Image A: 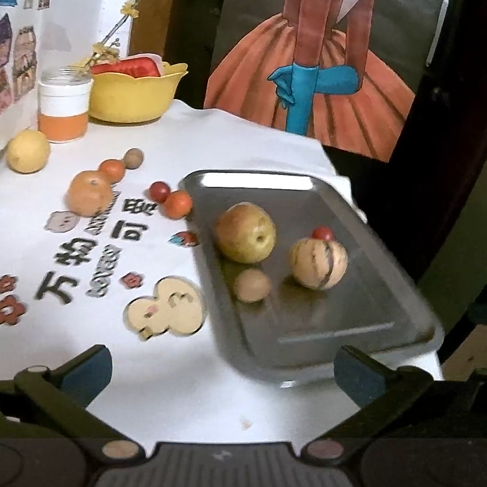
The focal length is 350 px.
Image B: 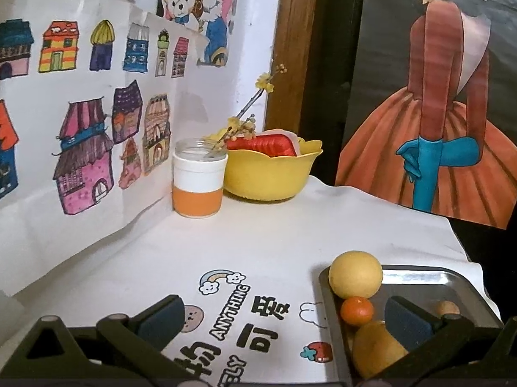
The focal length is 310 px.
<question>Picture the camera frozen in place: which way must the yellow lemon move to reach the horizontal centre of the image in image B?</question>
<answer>left</answer>
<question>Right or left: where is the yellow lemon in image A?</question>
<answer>left</answer>
